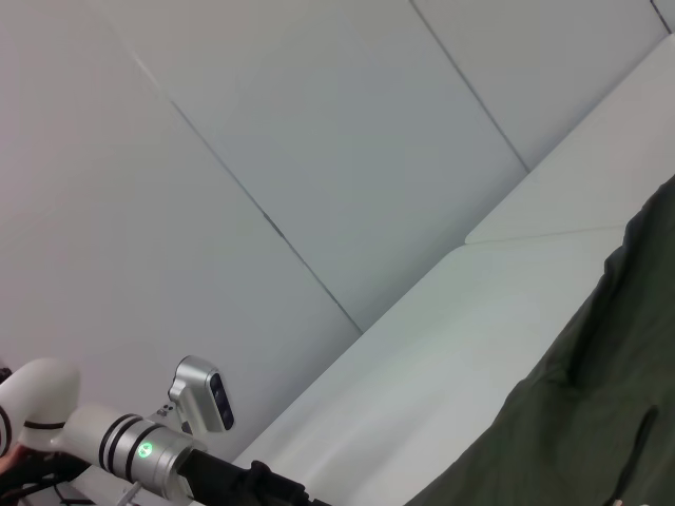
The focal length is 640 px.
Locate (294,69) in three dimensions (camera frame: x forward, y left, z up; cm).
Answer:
(97.5, 7.4, 28.4)

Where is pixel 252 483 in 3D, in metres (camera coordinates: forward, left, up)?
(0.543, 0.077, -0.193)

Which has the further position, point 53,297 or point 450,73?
point 450,73

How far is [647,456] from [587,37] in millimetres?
911

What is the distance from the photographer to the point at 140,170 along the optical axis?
91.1 cm

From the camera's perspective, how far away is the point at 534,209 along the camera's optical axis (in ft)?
2.97

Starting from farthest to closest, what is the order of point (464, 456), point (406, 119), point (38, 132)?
point (406, 119) → point (38, 132) → point (464, 456)

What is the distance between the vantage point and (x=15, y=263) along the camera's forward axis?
855 mm

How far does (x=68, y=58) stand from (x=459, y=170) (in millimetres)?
607

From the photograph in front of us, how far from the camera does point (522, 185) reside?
103.3cm

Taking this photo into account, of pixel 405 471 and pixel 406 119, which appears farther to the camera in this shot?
pixel 406 119

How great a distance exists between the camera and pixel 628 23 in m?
1.14

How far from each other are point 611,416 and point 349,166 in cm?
64.5

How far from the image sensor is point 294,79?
3.203 ft

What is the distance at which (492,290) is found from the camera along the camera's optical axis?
2.530 ft

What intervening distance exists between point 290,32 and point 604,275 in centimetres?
62.0

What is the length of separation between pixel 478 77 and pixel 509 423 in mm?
721

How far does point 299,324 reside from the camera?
39.02 inches

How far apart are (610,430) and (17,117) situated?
2.629 feet

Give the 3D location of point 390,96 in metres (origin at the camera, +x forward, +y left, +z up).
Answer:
(1.022, -0.075, 0.254)

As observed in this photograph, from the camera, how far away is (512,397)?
51.3 cm

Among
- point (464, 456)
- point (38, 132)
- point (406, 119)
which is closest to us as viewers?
point (464, 456)

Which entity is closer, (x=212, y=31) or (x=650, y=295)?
(x=650, y=295)
